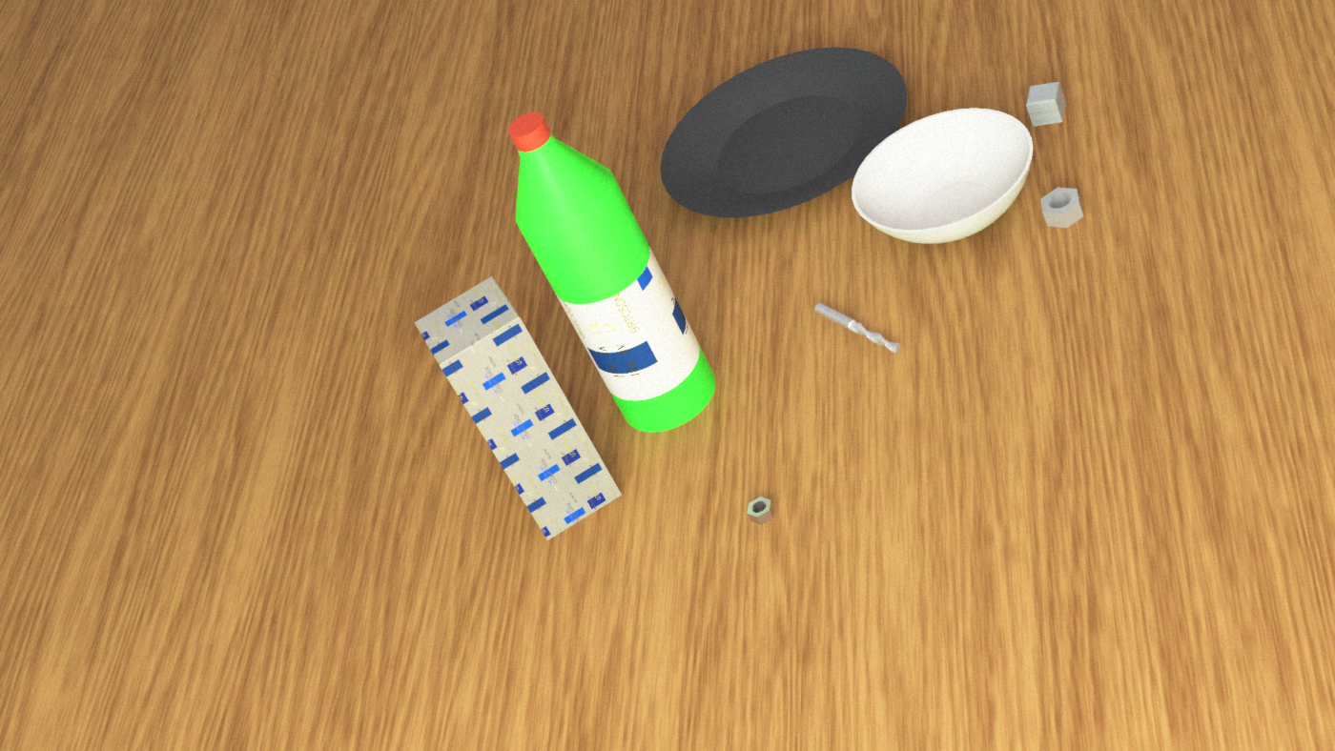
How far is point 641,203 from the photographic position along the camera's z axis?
210.7 centimetres

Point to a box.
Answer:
(518,407)

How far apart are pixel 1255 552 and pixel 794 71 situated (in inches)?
32.17

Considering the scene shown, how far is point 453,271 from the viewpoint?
2.15m

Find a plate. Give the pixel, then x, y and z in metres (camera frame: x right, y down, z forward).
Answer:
(783, 131), at (0.114, -0.239, 2.096)

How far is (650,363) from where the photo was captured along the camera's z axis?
179.9 cm

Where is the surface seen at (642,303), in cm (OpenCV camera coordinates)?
(-2.1, -6.0, 176.6)

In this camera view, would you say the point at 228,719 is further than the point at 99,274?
No

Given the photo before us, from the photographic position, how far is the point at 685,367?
1.82m

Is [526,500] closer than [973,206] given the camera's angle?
Yes

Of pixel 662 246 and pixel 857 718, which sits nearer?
pixel 857 718

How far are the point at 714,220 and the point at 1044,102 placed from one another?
13.01 inches

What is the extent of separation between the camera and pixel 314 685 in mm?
1784

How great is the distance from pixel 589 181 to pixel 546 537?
0.31 m

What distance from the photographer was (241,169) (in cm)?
245.8

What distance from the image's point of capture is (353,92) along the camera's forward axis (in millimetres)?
2487

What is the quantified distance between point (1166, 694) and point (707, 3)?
111.7 cm

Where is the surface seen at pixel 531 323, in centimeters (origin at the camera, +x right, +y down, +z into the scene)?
(-12.9, -4.9, 203.3)

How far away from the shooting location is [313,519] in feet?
6.38
